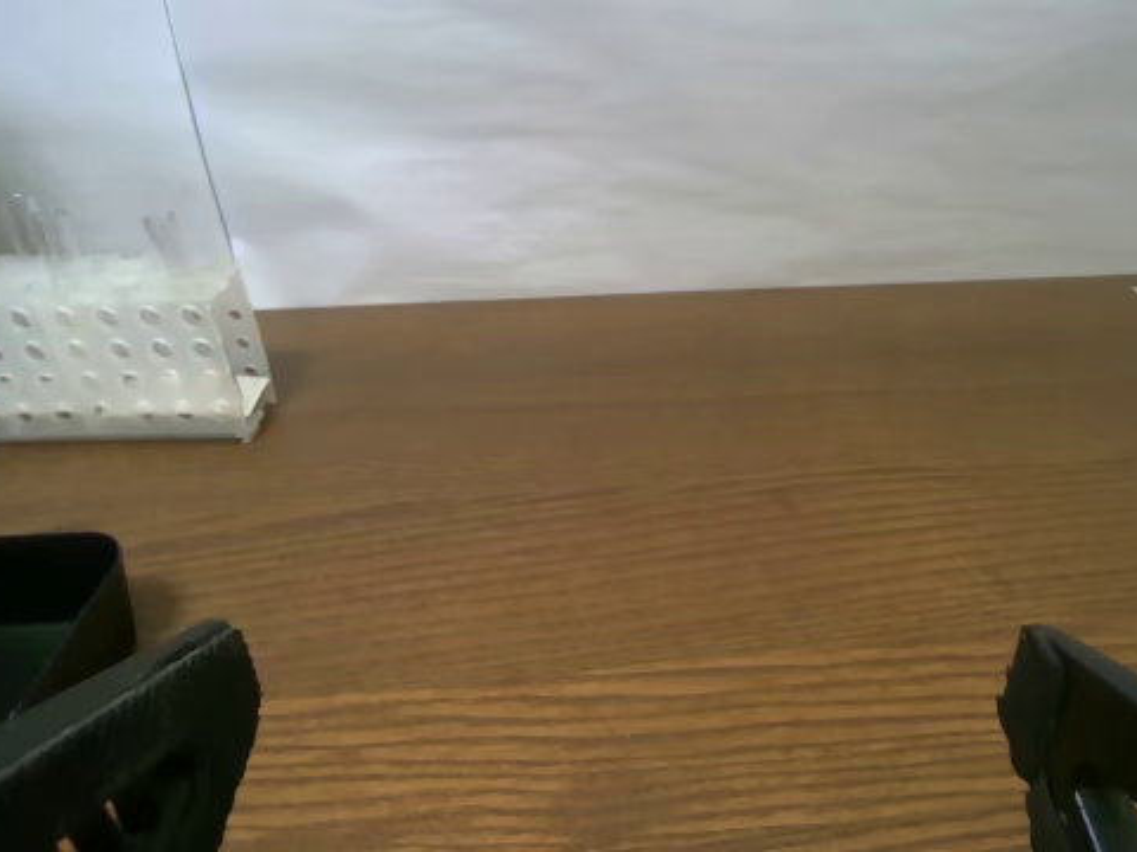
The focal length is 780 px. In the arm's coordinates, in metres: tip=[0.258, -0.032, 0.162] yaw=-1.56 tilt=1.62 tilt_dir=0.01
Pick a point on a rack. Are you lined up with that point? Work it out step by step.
Rack: pixel (76, 356)
Where the gripper would land if lowered vertically: below the picture
Error right in the picture ~ -0.317 m
Error up in the picture ~ 0.283 m
Picture right, in the arm's axes = (cos(yaw), sin(yaw)) = (cos(-1.56), sin(-1.56)) = (0.011, -1.000)
Picture up, in the arm's axes = (-sin(yaw), cos(yaw)) = (1.000, 0.011)
Move = error right * picture right + error up * picture up = -0.317 * (0.011, -1.000) + 0.283 * (1.000, 0.011) = (0.280, 0.320) m
Target = tip + move = (0.258, -0.032) + (0.280, 0.320) = (0.538, 0.288) m
Distance to move = sqrt(0.280**2 + 0.320**2) = 0.425 m
Lined up (within 0.02 m)? 0.425 >= 0.02, so no
